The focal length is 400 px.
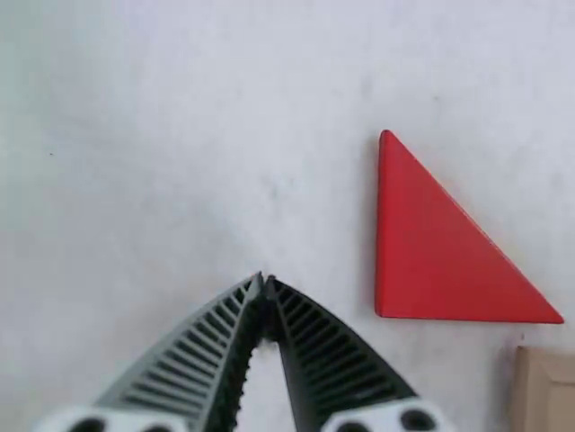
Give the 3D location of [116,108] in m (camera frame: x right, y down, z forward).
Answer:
(-0.062, -0.039, 0.148)

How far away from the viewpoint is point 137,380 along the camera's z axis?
3.36 inches

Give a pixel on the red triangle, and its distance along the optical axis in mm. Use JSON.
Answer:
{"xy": [431, 252], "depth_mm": 141}

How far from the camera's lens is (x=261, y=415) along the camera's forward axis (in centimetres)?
14.2

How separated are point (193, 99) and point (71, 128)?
4.5 centimetres

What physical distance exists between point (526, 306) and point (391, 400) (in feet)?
0.286

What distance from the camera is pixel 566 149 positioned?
0.156m

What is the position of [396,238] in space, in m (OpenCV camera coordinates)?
(0.038, 0.007, 0.141)

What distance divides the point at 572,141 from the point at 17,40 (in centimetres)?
21.2

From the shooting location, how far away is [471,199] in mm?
152

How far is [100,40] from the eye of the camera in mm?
150

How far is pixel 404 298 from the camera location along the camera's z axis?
0.139 metres

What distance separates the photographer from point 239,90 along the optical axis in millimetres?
151

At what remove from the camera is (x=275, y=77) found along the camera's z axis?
0.152 meters
